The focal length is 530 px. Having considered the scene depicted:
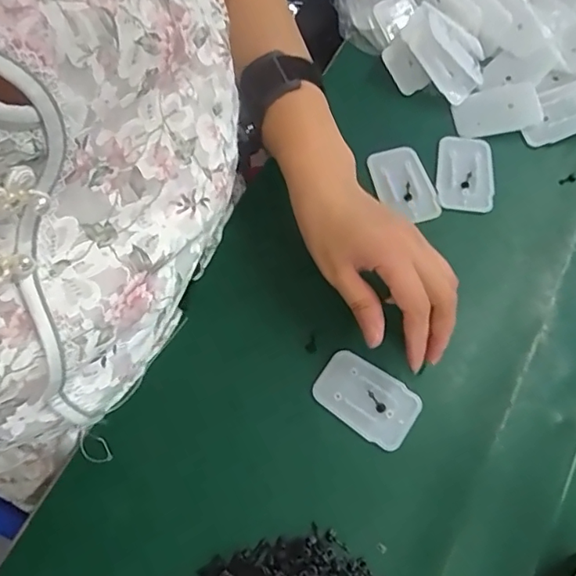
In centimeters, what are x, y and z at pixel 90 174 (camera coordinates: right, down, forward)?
(-8.3, -4.8, 22.3)

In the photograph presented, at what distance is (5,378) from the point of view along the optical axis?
7.81 inches

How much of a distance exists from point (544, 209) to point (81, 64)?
1.205 ft

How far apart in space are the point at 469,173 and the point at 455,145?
2.8cm

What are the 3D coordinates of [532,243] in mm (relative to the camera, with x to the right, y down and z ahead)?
(193, -36, 418)

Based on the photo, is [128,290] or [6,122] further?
[128,290]

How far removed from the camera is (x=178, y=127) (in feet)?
0.83

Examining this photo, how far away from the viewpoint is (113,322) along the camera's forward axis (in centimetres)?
23.5

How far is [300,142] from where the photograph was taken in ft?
1.16

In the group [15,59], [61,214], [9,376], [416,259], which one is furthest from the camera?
[416,259]

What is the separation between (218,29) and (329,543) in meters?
0.31

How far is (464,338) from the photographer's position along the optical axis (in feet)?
1.27

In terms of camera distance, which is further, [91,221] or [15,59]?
[91,221]

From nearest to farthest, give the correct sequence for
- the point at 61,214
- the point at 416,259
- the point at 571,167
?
the point at 61,214, the point at 416,259, the point at 571,167

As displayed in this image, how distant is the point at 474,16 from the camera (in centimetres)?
44.8

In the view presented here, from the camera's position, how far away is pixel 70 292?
220 mm

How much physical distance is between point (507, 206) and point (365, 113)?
157mm

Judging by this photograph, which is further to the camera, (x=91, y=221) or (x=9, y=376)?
(x=91, y=221)

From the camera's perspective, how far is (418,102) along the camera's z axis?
1.538 feet

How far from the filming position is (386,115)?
1.594 feet

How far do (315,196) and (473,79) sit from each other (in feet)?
0.70

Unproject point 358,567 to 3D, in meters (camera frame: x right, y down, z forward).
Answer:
(0.044, 0.175, 0.331)

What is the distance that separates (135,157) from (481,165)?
304mm
